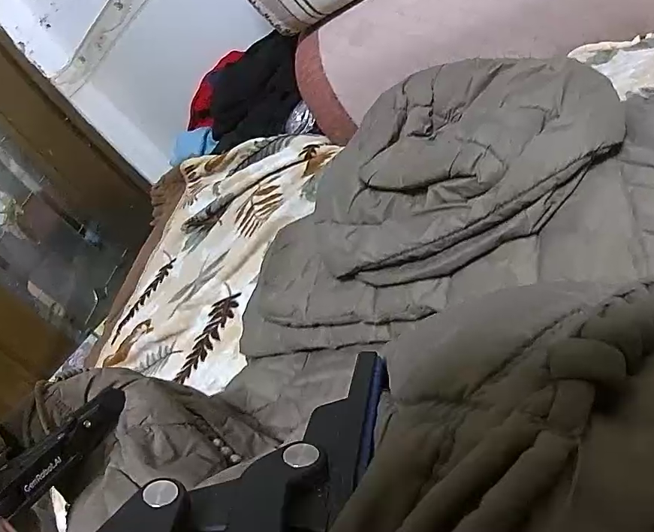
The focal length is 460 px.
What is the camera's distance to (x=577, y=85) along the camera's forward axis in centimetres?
30.3

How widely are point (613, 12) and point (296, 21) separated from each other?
512 millimetres

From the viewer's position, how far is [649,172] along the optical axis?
256 millimetres

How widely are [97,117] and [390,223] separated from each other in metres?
1.353

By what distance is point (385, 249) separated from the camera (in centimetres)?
36.6

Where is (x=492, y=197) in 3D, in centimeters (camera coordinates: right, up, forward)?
(11.6, 4.9, 30.8)

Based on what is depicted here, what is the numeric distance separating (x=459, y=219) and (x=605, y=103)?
0.481 ft

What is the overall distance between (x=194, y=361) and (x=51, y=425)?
0.352m

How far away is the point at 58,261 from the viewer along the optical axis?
125.9 cm

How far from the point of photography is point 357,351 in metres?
0.404

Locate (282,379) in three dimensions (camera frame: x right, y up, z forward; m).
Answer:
(-0.046, -0.111, 0.447)

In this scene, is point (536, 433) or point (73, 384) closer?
point (536, 433)

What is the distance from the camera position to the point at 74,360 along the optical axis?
1.110 meters

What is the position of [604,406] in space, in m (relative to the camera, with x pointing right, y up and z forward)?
(0.045, -0.024, 0.064)

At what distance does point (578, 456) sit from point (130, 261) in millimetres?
1527

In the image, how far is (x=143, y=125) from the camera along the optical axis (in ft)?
4.641

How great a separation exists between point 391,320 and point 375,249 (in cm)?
5.9

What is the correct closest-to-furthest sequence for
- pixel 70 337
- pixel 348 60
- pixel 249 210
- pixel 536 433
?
pixel 536 433, pixel 348 60, pixel 249 210, pixel 70 337

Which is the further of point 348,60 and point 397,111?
point 348,60

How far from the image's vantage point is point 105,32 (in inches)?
44.76

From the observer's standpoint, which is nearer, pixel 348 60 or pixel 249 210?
pixel 348 60

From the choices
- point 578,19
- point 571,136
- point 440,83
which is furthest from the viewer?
point 578,19

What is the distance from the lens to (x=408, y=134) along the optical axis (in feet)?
1.333
